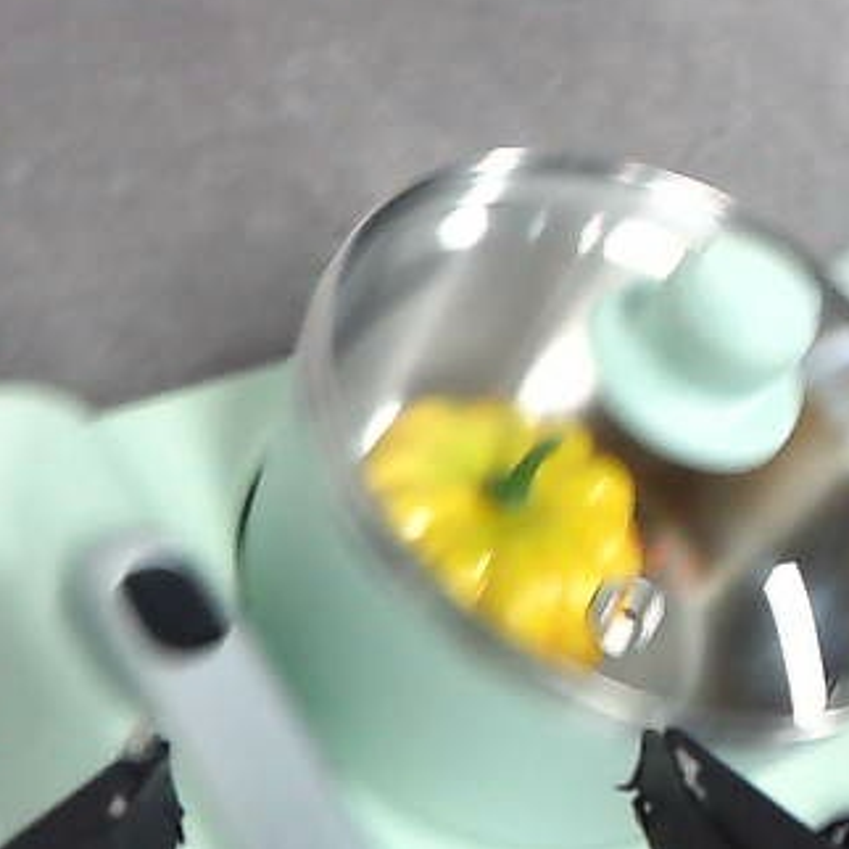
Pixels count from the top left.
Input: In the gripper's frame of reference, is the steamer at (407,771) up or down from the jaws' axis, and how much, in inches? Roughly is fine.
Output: You'd move 3in down.
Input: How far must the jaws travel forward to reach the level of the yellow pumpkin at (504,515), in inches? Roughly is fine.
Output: The yellow pumpkin at (504,515) is 6in ahead.
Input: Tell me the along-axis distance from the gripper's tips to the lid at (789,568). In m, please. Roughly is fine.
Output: Still 0.18m.
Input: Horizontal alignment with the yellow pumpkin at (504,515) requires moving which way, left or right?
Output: Easy: right.
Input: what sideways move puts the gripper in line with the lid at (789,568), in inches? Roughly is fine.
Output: 4in to the right, more or less.
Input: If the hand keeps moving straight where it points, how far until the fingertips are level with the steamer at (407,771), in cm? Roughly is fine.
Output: About 13cm along the axis.
